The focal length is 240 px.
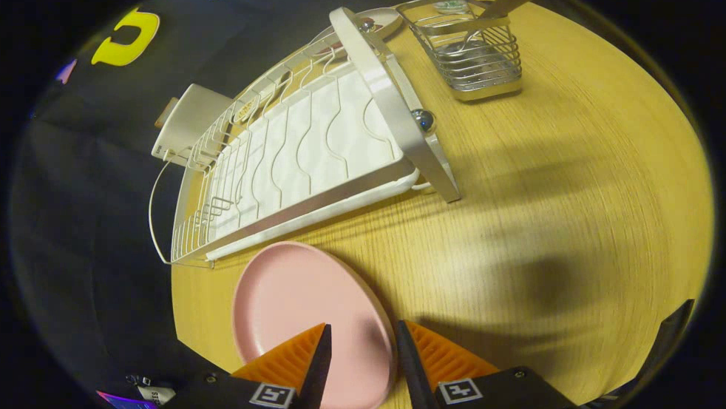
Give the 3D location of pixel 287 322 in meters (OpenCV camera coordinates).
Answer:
(-0.080, 0.138, 0.213)

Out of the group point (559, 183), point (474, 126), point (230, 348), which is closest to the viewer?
point (559, 183)

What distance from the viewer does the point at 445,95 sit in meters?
0.207

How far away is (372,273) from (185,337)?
609 millimetres

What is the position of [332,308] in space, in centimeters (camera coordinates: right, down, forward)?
(-2.7, 10.1, 18.8)

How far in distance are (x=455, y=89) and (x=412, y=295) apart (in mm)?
198

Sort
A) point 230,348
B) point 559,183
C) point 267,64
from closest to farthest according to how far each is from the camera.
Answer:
point 559,183, point 230,348, point 267,64

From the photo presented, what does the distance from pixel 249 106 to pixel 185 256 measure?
0.414m

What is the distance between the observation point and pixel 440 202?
17.4cm

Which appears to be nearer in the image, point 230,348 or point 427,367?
point 427,367

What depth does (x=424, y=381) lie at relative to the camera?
0.069 m

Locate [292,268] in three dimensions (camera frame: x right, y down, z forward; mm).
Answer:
(-70, 71, 224)

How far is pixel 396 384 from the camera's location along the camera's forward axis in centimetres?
13.8

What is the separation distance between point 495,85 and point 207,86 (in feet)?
2.628

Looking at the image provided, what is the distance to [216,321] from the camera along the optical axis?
0.311 m

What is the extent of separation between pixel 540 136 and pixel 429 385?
19.8 centimetres

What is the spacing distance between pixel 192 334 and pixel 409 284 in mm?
546

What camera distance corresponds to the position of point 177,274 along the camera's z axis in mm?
492

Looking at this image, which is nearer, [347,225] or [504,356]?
[504,356]

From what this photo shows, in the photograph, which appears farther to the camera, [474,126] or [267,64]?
[267,64]

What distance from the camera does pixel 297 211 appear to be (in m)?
0.163

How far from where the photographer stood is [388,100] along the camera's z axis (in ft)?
0.338

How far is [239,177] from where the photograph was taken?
368 millimetres
